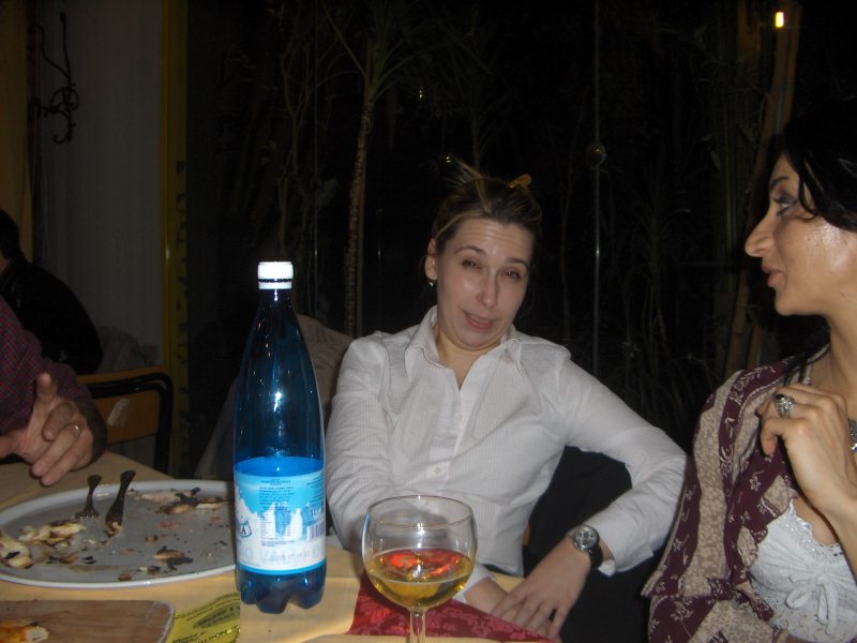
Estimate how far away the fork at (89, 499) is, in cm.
104.0
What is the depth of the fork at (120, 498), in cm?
102.5
